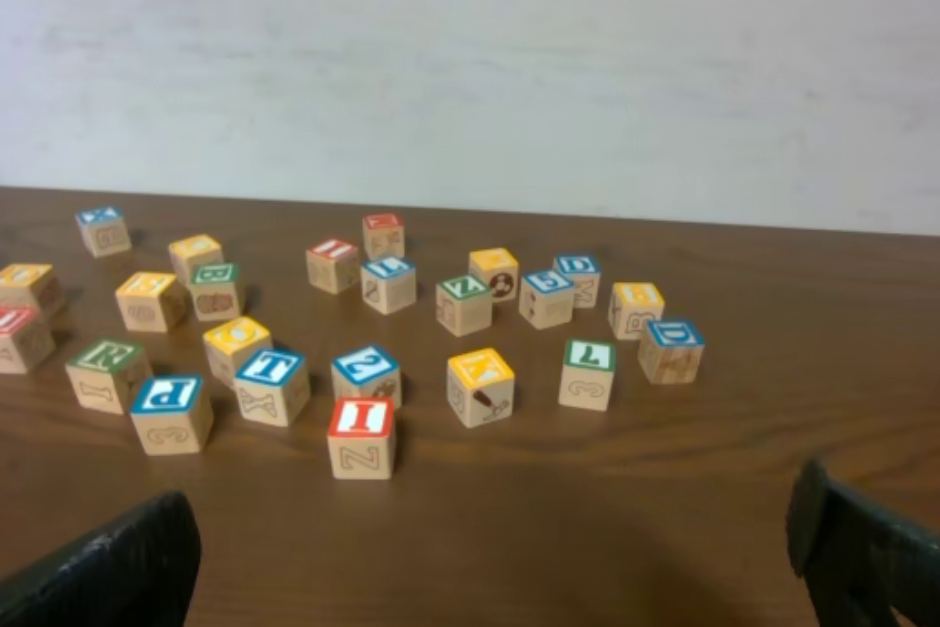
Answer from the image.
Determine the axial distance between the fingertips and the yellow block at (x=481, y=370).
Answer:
Around 8.7in.
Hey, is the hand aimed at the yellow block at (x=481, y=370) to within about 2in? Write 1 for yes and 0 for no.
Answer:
0
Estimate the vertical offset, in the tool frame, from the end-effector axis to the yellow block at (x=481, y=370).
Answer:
Down by 3.6in.
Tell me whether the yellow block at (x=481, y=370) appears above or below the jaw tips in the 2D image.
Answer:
Above.
